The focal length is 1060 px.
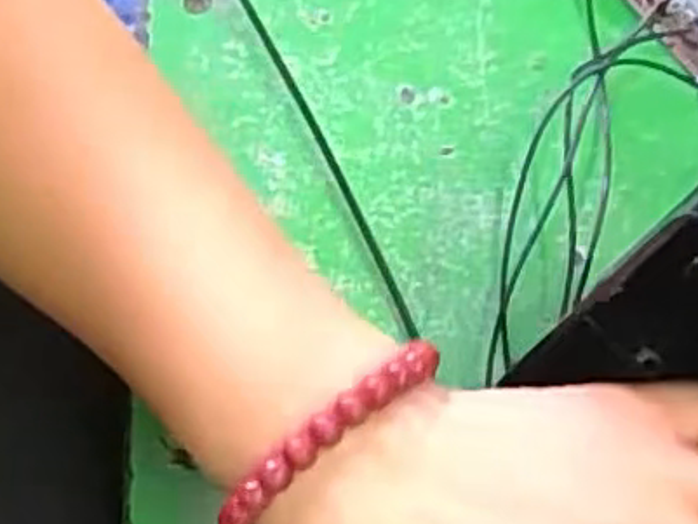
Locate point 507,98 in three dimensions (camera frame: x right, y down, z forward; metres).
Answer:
(0.052, -0.054, 0.352)

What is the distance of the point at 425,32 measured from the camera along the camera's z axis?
1.178ft

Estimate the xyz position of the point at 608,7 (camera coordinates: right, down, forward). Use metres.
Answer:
(0.087, -0.085, 0.360)

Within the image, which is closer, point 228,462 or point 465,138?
point 228,462

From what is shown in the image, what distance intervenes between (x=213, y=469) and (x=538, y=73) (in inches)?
7.19

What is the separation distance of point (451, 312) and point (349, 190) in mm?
52

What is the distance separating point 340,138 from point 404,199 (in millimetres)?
30

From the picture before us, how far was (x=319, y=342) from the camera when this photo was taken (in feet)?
0.812

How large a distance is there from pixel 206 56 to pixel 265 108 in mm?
28

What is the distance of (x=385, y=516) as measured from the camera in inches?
9.02

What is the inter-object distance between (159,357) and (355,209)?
0.370ft

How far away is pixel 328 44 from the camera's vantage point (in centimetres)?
35.7

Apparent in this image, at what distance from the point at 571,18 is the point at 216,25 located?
11.9 cm

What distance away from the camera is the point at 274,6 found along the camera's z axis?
360mm

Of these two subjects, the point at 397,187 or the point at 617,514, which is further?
the point at 397,187

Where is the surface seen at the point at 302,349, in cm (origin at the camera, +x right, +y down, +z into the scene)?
(-1.1, 2.1, 24.6)

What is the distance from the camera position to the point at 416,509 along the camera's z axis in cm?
22.9

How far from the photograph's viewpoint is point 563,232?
0.339 m

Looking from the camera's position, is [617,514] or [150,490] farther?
[150,490]

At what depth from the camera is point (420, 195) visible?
34.4 cm

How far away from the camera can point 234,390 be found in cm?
24.2
